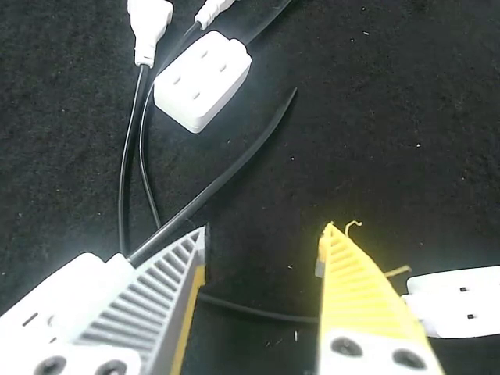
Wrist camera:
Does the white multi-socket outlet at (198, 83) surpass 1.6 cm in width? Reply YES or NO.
YES
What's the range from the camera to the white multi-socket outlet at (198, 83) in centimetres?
17.1
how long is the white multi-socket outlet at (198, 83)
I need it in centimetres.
5.4
